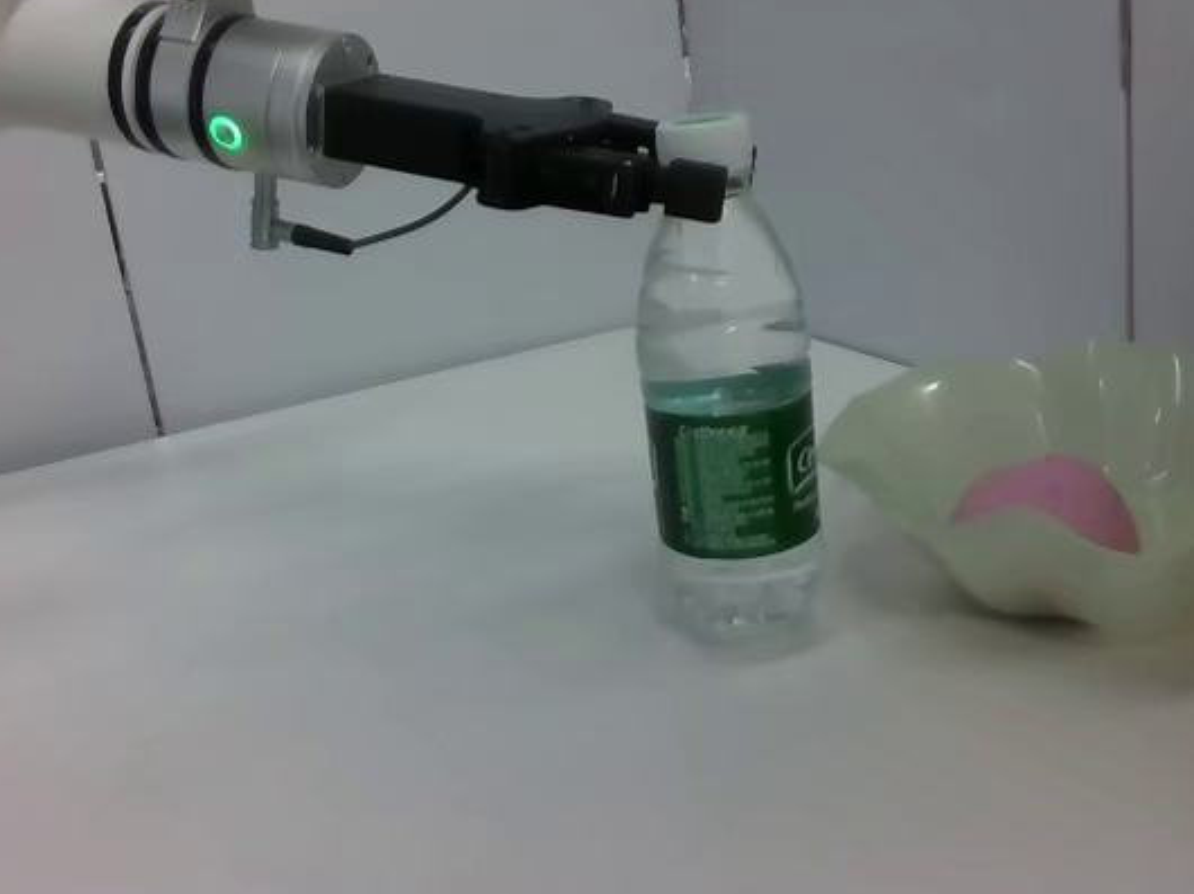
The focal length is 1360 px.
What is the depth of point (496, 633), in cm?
53.8
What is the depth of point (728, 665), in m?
0.489
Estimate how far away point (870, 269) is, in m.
0.820
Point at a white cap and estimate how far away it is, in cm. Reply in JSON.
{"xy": [717, 136], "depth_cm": 45.4}
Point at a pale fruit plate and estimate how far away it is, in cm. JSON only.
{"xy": [1181, 428], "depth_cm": 58.1}
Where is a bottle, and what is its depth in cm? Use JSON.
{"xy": [722, 305], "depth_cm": 46.1}
